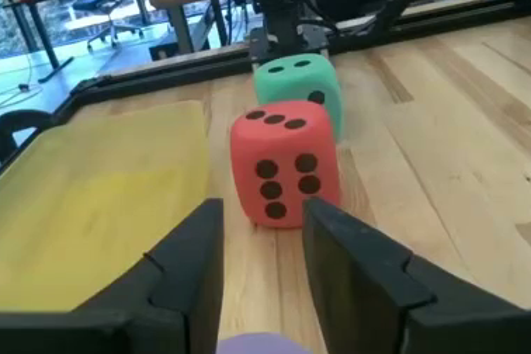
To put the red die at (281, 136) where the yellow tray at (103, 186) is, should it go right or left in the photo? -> Left
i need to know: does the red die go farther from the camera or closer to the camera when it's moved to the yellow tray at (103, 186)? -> Farther
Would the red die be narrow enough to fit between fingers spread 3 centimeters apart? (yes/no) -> No
